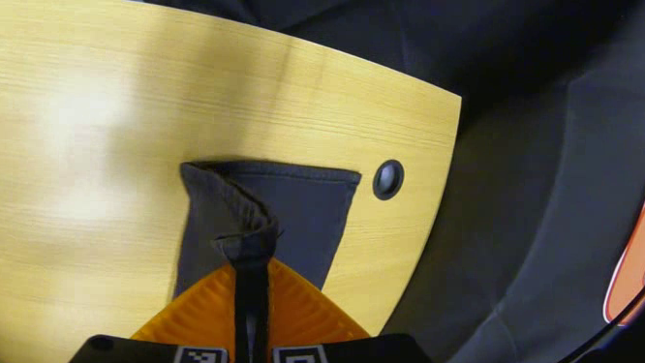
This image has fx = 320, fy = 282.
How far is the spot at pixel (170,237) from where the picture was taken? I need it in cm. The spot at pixel (170,237) sits about 26.5 cm away.
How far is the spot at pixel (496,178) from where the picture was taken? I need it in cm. The spot at pixel (496,178) sits about 36.4 cm away.
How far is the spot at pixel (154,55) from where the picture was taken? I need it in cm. The spot at pixel (154,55) sits about 21.1 cm away.
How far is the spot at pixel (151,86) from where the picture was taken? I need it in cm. The spot at pixel (151,86) sits about 21.8 cm away.
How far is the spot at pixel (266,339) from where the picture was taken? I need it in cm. The spot at pixel (266,339) sits about 8.8 cm away.
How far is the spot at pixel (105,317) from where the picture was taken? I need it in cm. The spot at pixel (105,317) sits about 25.0 cm away.
